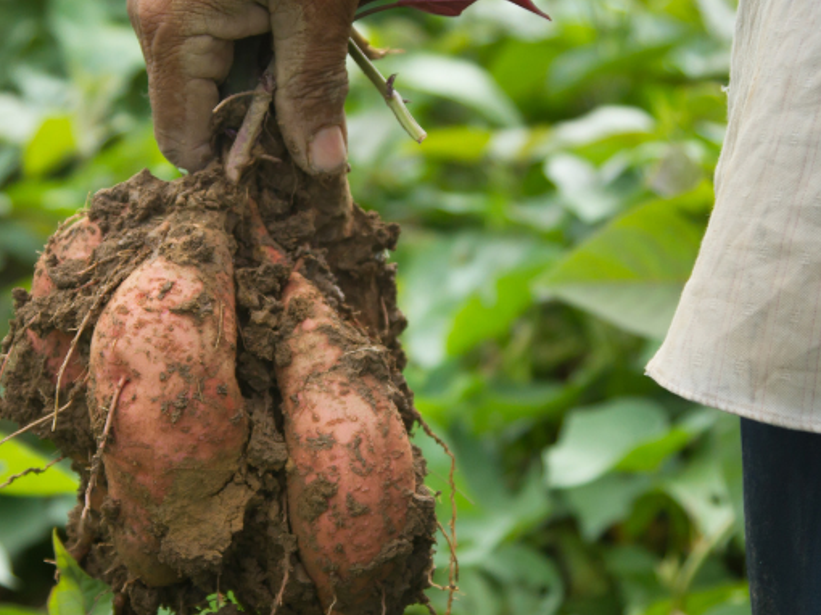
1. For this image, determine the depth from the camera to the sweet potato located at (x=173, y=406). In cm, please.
69.1 centimetres.
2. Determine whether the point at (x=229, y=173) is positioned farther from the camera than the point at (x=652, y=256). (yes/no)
No.
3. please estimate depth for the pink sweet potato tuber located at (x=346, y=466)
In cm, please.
69.6 centimetres.
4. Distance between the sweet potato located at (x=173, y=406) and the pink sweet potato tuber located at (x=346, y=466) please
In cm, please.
6.6 centimetres.
